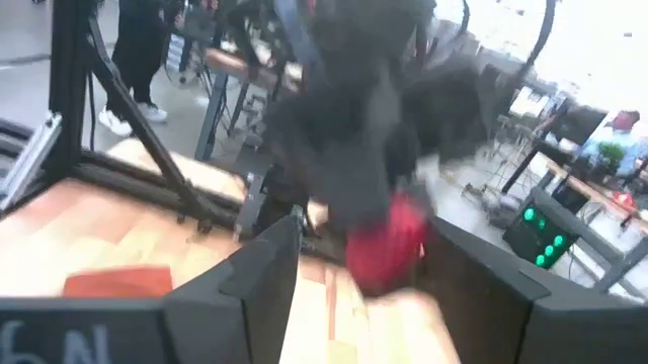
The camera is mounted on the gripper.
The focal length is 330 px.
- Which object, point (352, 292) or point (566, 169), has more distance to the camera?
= point (566, 169)
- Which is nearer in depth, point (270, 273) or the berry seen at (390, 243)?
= point (270, 273)
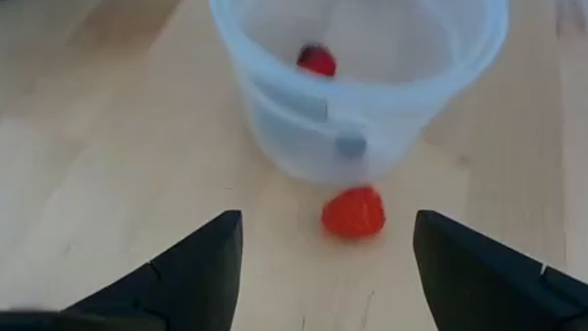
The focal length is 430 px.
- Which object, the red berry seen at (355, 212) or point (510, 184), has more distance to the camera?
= point (510, 184)
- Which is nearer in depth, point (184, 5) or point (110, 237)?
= point (110, 237)
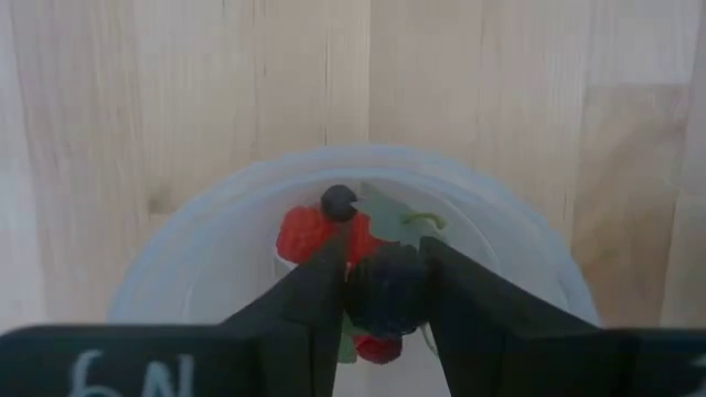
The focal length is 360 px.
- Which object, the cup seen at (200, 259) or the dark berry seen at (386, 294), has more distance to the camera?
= cup
